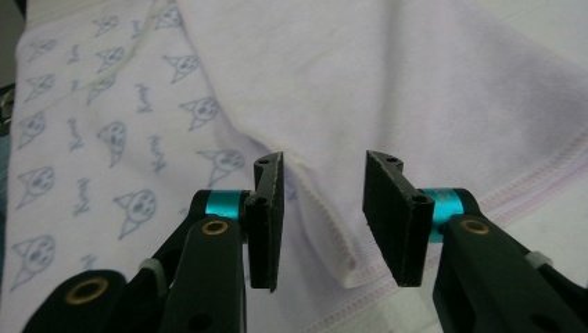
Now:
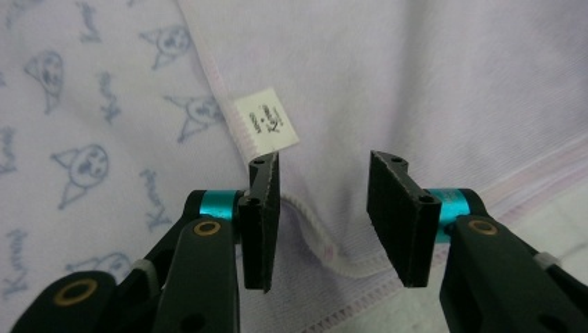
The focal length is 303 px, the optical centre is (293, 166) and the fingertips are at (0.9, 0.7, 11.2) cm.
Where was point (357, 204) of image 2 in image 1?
[354, 219]
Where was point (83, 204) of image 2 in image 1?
[136, 235]
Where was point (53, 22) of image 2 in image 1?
[119, 99]
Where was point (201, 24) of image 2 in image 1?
[226, 94]
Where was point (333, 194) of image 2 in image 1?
[333, 210]
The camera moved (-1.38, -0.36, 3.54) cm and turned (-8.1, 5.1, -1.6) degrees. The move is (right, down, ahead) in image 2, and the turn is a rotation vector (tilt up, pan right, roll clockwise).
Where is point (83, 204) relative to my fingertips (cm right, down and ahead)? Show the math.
In image 1: (136, 235)
Lens distortion: small
With the camera's turn undone = (136, 235) rotated by (8.1, -5.1, 1.6) degrees = (103, 189)
Shift in x = 103 - 83 = 20 px
Pixels from centre = 103 - 293 = -190 px
Depth = (focal length · move right - pixels from centre · move ahead) / shift = (303 · (-1.38) - (-190) · 3.54) / 20 = (-418.14 - (-672.6)) / 20 = 254.46 / 20 = 12.7 cm
Right of the camera = (x - centre x) · depth / focal length = (83 - 293) · 12.7 / 303 = -8.8 cm
Down from the camera = (y - centre y) · depth / focal length = (204 - 166) · 12.7 / 303 = 1.6 cm
Offset = (right, down, depth) - fingertips = (-8.8, 1.6, 12.7) - (0.9, 0.7, 11.2) = (-9.7, 0.9, 1.5) cm
Between the fingers? no
